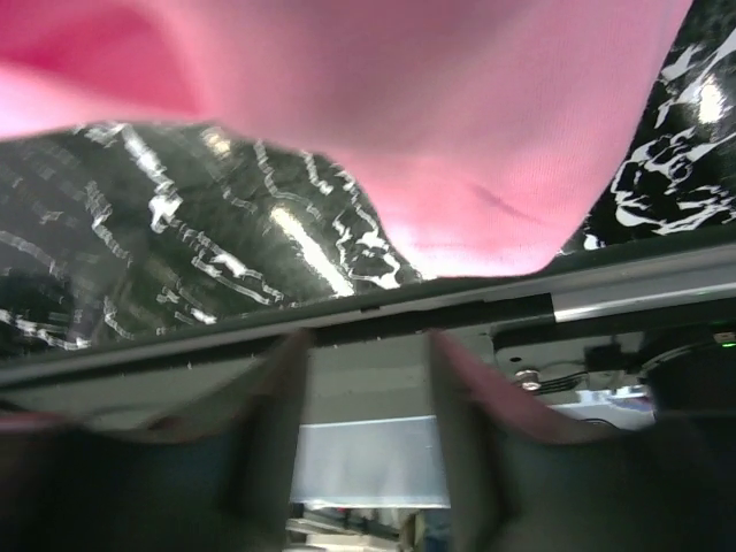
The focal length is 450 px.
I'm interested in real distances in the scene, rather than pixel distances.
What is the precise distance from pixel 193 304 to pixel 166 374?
0.348 ft

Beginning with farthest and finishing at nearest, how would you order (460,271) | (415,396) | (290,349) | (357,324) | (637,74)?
(415,396)
(357,324)
(460,271)
(290,349)
(637,74)

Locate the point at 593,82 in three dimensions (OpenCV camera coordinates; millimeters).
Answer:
(42, -38, 85)

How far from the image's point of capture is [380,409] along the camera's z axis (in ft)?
1.088

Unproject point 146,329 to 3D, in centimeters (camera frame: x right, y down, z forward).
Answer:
(-13.0, 2.8, 25.7)

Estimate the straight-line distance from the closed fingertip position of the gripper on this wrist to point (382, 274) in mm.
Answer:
54

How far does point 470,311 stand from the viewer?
229 millimetres

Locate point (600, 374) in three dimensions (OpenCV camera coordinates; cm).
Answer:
(12.4, 5.1, 24.4)

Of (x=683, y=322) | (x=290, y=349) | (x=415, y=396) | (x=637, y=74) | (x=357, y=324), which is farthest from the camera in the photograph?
(x=415, y=396)

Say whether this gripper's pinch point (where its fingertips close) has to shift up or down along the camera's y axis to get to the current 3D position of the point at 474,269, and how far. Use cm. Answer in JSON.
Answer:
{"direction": "up", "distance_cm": 2.3}

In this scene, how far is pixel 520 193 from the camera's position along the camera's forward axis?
0.418 ft

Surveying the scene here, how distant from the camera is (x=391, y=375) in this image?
28.2cm

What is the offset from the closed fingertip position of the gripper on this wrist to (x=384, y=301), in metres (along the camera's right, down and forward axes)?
(0.008, -0.009, 0.072)

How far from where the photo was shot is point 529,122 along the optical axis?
0.094 metres

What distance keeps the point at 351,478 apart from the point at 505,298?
1.356 feet

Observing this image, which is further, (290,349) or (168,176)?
(168,176)

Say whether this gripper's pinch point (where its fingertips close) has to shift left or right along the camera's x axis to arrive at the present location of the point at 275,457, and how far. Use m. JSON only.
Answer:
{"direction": "left", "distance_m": 0.019}

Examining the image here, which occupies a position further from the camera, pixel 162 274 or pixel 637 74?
pixel 162 274

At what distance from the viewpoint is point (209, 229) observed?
180mm

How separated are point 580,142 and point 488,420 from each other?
68 millimetres

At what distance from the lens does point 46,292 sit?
22.9cm

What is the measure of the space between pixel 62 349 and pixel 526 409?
30.9 cm

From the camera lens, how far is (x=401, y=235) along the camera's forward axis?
15.9 centimetres

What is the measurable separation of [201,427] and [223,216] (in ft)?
0.380

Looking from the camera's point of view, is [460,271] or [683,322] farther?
[683,322]

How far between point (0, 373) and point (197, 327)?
209 mm

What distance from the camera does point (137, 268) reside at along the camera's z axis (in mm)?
206
